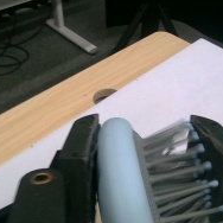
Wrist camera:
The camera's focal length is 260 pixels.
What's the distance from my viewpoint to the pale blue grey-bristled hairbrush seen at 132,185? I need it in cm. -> 7.2
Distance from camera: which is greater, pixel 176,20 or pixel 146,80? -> pixel 176,20
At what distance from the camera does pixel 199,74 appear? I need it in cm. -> 44.4
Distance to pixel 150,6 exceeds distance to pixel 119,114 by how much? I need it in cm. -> 108.4
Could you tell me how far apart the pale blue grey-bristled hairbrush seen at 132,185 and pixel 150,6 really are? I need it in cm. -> 153.4
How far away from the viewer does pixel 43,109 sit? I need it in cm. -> 40.4
